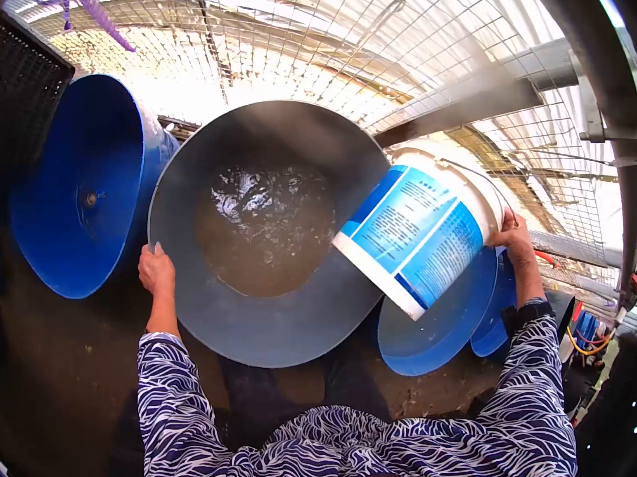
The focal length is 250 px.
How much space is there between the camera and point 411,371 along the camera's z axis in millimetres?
719

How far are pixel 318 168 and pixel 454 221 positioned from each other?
63.4 cm

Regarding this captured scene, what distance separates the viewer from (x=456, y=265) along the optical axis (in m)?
0.379

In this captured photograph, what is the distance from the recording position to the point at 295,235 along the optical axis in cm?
90.4

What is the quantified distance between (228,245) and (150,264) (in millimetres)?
469

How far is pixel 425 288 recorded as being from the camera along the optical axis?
1.222ft

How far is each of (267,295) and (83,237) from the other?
80.4cm

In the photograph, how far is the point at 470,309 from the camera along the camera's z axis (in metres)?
0.915

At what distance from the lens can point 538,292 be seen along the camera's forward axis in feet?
0.981

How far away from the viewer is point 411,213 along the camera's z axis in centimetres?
37.4

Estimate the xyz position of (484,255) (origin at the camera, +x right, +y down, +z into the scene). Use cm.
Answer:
(72.5, 7.3, 92.8)

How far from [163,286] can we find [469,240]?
1.728 ft

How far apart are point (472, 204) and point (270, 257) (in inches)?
27.04

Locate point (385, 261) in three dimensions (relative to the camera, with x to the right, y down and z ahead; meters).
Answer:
(0.102, 0.035, 0.373)

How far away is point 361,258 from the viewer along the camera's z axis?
1.277 feet

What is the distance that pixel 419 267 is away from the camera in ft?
1.194

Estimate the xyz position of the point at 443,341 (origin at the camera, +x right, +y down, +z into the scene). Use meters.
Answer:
(0.502, 0.408, 0.858)

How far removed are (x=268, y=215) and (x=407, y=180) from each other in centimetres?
57.1
